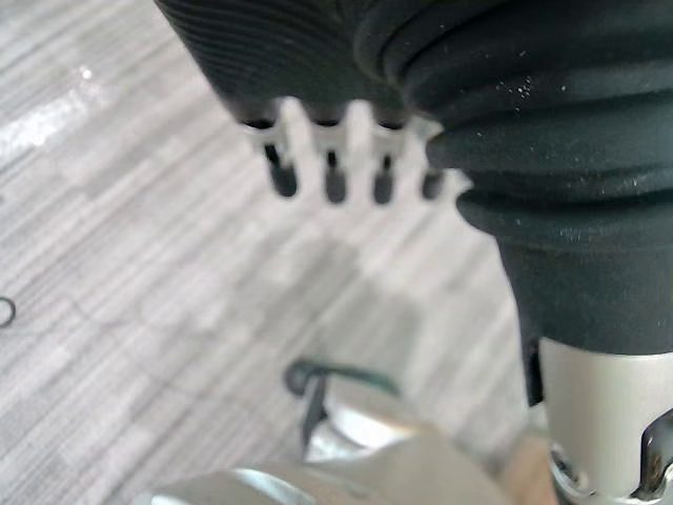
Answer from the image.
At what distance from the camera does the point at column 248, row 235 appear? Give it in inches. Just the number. 20.8
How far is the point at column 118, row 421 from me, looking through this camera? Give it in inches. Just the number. 17.7
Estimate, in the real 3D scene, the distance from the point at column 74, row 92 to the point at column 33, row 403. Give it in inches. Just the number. 19.0
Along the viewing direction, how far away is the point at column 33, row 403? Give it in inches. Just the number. 17.1
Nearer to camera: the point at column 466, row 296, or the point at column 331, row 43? point at column 331, row 43
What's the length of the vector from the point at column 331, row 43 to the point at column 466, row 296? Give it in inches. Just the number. 22.0
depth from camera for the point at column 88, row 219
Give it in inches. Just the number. 19.3
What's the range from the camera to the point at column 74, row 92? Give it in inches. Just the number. 20.7
